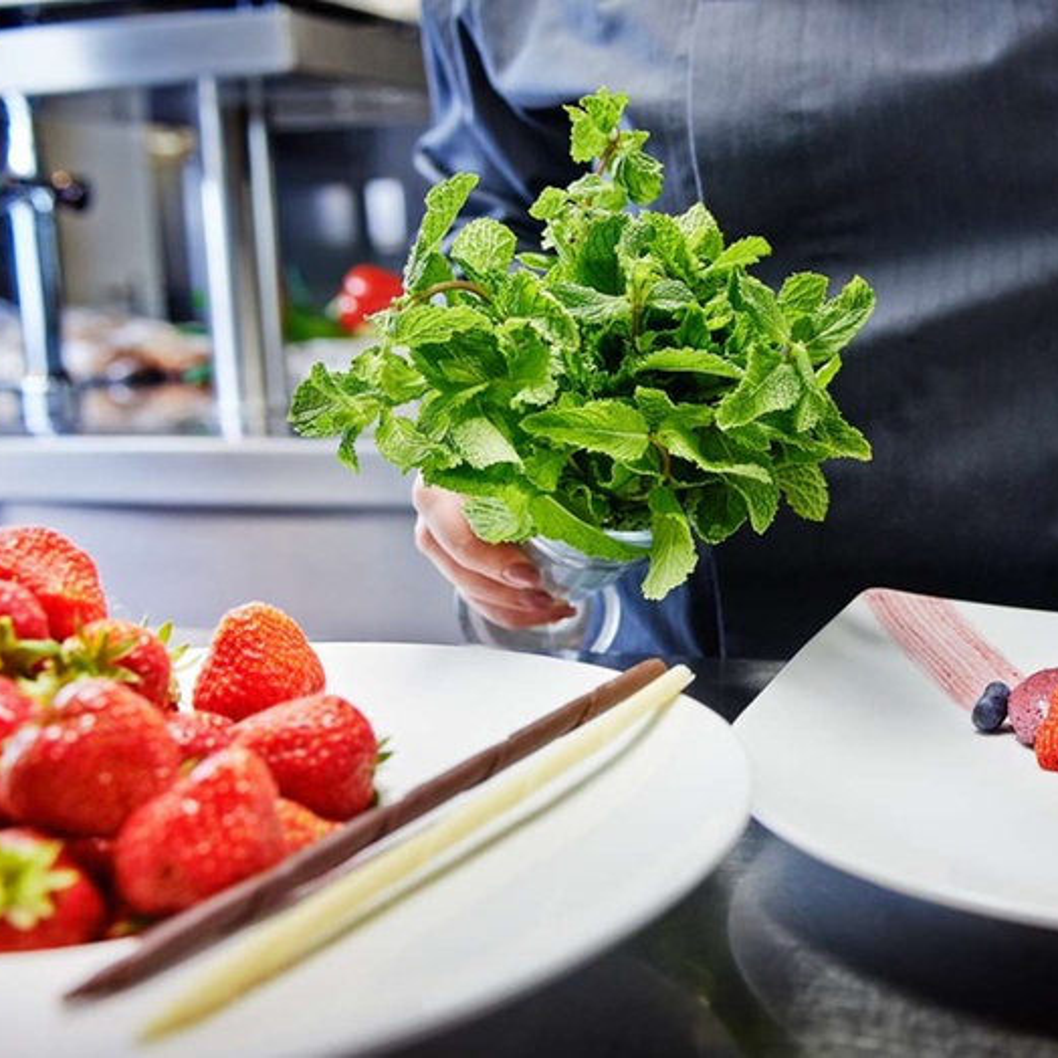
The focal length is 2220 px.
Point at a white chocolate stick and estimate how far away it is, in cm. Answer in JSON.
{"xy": [398, 863], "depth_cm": 47.9}
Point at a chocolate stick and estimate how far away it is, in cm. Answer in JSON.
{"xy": [348, 840], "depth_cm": 49.2}
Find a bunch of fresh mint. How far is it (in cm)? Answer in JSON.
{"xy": [602, 370], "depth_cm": 67.3}
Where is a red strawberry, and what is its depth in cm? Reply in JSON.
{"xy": [87, 760], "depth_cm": 50.1}
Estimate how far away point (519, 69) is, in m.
0.90
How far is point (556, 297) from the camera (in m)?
0.66
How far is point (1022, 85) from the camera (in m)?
0.83
